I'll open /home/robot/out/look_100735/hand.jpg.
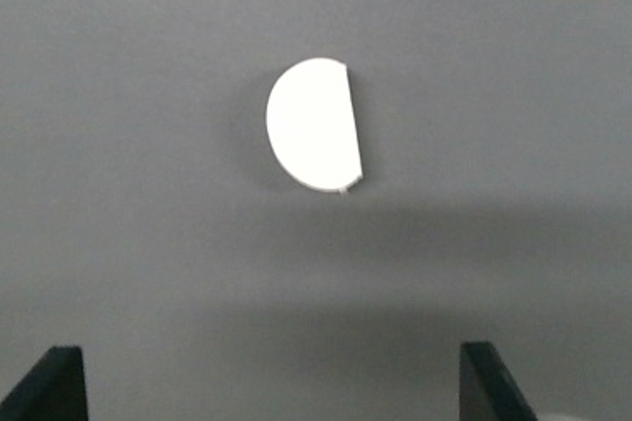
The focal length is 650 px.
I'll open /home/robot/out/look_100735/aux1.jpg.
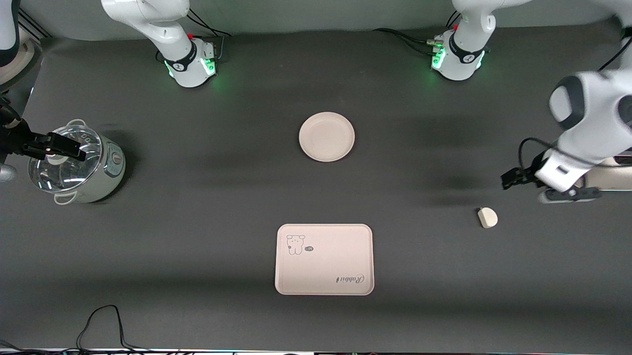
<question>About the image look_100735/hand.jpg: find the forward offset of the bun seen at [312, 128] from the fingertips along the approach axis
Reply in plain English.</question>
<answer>Close to 15.8cm.</answer>
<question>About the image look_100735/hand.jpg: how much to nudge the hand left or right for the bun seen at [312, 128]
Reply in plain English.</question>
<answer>0.9cm to the right or so.</answer>
